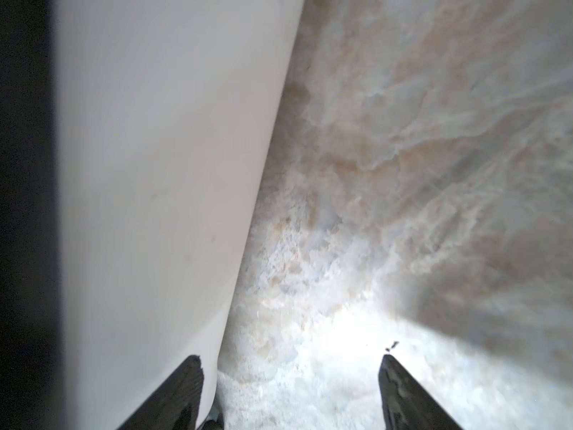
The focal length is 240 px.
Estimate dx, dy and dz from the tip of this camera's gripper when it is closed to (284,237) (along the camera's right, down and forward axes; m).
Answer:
(0.001, -0.044, 0.046)

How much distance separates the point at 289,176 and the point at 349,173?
3.3 centimetres

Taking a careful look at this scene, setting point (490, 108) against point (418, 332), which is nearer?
point (490, 108)

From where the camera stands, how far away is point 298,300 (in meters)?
0.14

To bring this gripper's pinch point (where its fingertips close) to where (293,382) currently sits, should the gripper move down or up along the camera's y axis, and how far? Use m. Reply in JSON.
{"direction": "down", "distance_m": 0.044}

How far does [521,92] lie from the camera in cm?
7.9

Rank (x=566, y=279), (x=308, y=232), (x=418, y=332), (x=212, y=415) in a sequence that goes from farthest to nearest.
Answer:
(x=212, y=415)
(x=308, y=232)
(x=418, y=332)
(x=566, y=279)

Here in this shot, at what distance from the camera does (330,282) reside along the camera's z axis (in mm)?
125

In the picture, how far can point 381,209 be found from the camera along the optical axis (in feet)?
0.35

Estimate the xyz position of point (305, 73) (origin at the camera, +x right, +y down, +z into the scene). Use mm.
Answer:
(9, -61, 117)

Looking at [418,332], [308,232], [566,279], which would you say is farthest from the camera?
[308,232]

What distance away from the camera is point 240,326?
170 millimetres

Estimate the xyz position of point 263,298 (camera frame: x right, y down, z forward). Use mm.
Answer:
(-15, 51, 153)

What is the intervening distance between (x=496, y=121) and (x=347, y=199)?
2.23 inches

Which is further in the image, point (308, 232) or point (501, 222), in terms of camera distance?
point (308, 232)

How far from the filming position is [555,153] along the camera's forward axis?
7.6cm

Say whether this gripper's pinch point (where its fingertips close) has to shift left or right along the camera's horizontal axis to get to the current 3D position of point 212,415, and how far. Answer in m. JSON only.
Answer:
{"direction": "left", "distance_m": 0.065}

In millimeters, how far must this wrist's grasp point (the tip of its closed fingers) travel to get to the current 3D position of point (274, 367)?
76

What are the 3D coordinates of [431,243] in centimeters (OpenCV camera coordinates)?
(5.8, 1.1, 9.7)

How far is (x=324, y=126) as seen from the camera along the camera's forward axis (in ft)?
0.38

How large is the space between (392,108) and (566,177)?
0.06 metres

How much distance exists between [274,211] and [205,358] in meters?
0.09

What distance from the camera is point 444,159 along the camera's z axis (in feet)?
0.30

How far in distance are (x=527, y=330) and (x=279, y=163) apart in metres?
0.12

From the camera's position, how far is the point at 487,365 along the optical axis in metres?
0.09

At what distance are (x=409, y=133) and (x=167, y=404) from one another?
0.12 meters
